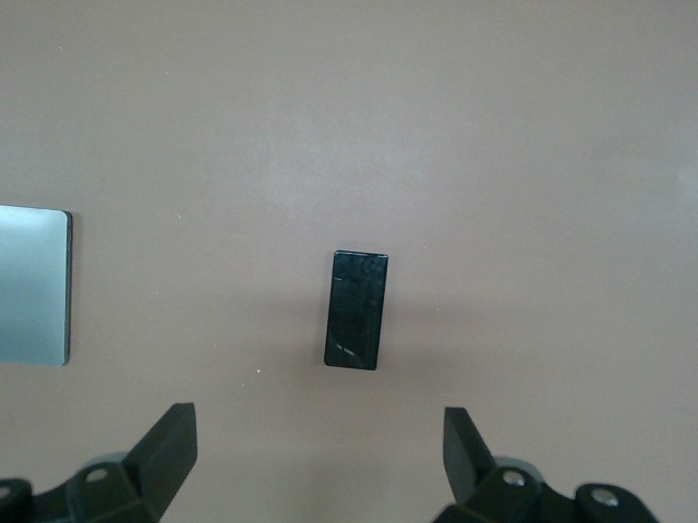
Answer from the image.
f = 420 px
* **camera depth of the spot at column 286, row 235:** 561 millimeters
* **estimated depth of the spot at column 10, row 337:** 567 millimeters
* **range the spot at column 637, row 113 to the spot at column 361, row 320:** 449 millimeters
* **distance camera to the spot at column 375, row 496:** 595 millimeters
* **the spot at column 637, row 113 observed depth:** 543 millimeters
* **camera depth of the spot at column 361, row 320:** 560 millimeters
